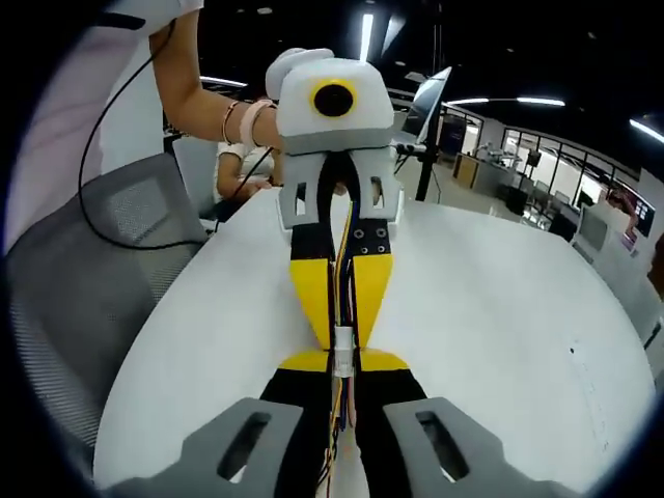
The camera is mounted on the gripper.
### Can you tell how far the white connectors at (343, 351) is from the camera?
11.5 cm.

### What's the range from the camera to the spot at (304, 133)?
12.6 cm.

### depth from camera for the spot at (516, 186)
381.9 cm.

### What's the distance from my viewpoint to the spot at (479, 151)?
432.5 cm.

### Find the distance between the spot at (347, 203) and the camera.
49.2 cm.

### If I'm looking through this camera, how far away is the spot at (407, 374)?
7.7 cm.

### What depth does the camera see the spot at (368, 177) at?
13.8 cm.

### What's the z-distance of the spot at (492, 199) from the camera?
393.3 cm.

